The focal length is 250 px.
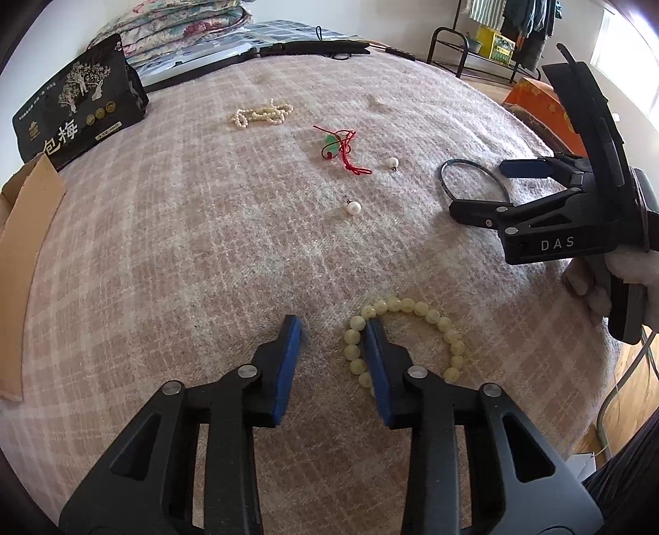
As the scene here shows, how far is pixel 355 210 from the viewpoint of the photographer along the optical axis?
0.154 m

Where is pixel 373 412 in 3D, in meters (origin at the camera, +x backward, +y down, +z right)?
(-0.099, 0.070, 0.020)

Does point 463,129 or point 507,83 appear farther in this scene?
point 507,83

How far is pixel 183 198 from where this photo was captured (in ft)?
0.515

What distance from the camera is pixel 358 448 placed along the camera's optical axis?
0.090m

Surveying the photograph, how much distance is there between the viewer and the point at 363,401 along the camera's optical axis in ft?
0.334

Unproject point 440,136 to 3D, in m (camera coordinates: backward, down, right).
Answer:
(-0.215, -0.123, 0.110)

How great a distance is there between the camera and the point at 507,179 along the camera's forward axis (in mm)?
193

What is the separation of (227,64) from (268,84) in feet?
0.573

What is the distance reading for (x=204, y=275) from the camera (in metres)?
0.128

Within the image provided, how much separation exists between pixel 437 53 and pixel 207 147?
7.615 feet

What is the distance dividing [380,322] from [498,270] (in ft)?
0.310

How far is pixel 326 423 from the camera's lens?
0.096m

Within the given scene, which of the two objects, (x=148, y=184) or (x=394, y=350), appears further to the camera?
(x=148, y=184)

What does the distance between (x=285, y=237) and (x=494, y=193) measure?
0.176 meters

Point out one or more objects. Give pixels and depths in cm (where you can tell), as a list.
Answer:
- plaid blanket [205, 246]: 13.7 cm
- bangle [466, 162]
- pale bead bracelet [416, 309]

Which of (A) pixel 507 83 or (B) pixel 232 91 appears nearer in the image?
(B) pixel 232 91

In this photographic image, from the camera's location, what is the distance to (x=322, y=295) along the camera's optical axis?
12.7cm
